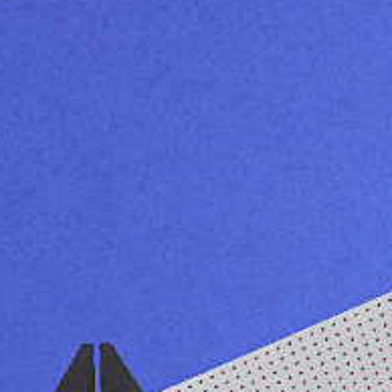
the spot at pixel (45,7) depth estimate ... 260 millimetres.
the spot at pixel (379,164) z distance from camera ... 302 millimetres.
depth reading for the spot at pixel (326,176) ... 299 millimetres.
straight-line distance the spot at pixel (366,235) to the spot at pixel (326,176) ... 34 millimetres.
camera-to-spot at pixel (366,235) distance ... 309 millimetres.
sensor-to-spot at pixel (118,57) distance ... 269 millimetres.
